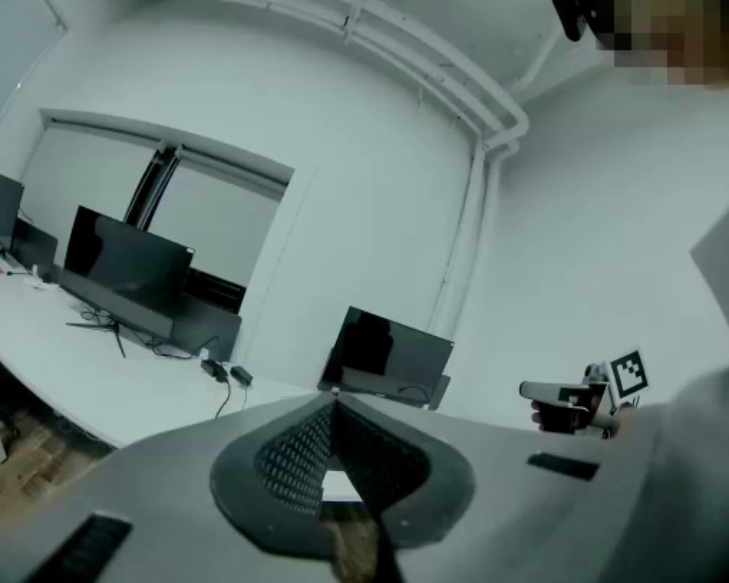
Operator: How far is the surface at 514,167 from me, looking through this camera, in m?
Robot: 1.464 meters
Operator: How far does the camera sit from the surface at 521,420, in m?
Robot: 0.939 meters
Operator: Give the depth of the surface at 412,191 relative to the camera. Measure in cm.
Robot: 130.3 centimeters
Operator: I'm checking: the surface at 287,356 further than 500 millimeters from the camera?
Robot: yes
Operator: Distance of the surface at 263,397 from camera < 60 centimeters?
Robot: no
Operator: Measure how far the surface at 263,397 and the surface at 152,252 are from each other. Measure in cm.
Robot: 69.4 centimeters
